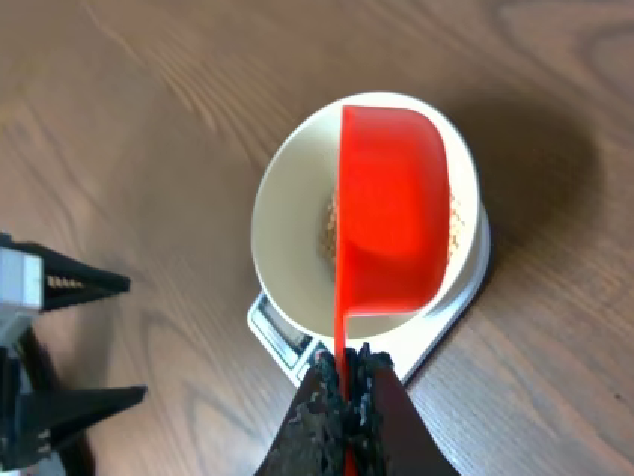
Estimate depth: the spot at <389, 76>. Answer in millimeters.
451 millimeters

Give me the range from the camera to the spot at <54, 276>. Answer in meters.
0.36 meters

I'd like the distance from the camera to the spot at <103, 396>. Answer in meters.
0.32 meters

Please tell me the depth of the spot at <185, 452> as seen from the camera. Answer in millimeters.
489 millimeters

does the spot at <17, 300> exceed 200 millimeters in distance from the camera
Yep

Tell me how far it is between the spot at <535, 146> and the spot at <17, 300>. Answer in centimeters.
35 centimeters

